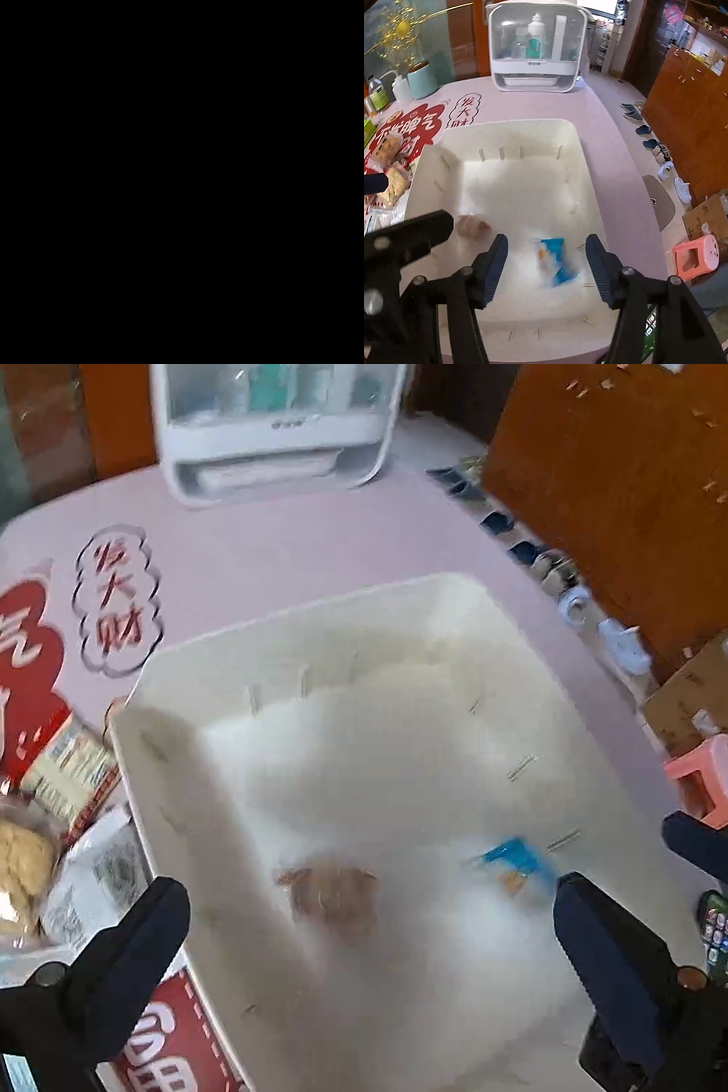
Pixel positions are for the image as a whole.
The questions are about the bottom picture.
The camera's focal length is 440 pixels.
So how long's the brown wrapped snack @ <330, 892>? A rough figure will do.
around 61mm
